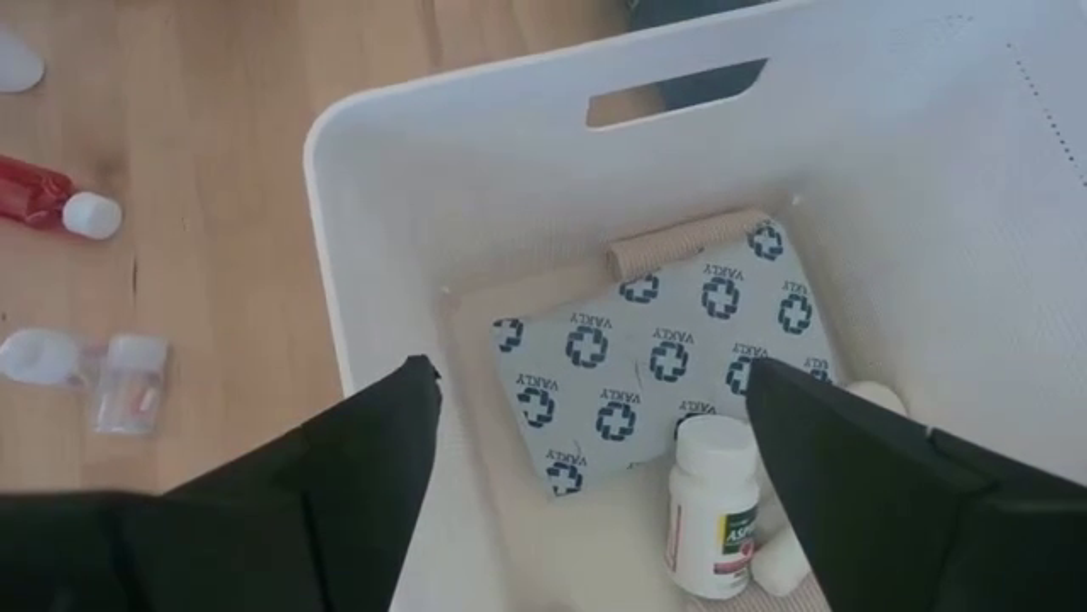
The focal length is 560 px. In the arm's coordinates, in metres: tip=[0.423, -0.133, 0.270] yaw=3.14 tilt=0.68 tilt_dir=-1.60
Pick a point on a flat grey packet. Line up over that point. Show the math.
Flat grey packet: pixel (661, 368)
Going straight down, the gripper lands at: (550, 458)
Offset right in the image ≈ 0.065 m
Offset up in the image ≈ 0.051 m
Image right, in the arm's axes = (cos(yaw), sin(yaw)) = (cos(3.14), sin(3.14)) = (-1.000, 0.002)
Image up, in the arm's axes = (-sin(yaw), cos(yaw)) = (-0.002, -1.000)
Move = offset right × image right + offset up × image up = 0.065 × (-1.000, 0.002) + 0.051 × (-0.002, -1.000) = (-0.065, -0.051) m
Goal = tip + move = (0.423, -0.133) + (-0.065, -0.051) = (0.358, -0.184) m
Distance to move = √((-0.065)² + (-0.051)²) = 0.083 m
Lined up already (within 0.02 m)? 0.083 ≥ 0.02, so no
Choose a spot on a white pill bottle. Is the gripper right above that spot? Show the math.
White pill bottle: pixel (710, 507)
Going straight down, the gripper lands at: (550, 458)
Offset right in the image ≈ 0.086 m
Offset up in the image ≈ -0.027 m
Image right, in the arm's axes = (cos(yaw), sin(yaw)) = (cos(3.14), sin(3.14)) = (-1.000, 0.002)
Image up, in the arm's axes = (-sin(yaw), cos(yaw)) = (-0.002, -1.000)
Move = offset right × image right + offset up × image up = 0.086 × (-1.000, 0.002) + (-0.027) × (-0.002, -1.000) = (-0.086, 0.027) m
Goal = tip + move = (0.423, -0.133) + (-0.086, 0.027) = (0.337, -0.106) m
Distance to move = √((-0.086)² + 0.027²) = 0.090 m
Lined up (within 0.02 m)? 0.090 ≥ 0.02, so no
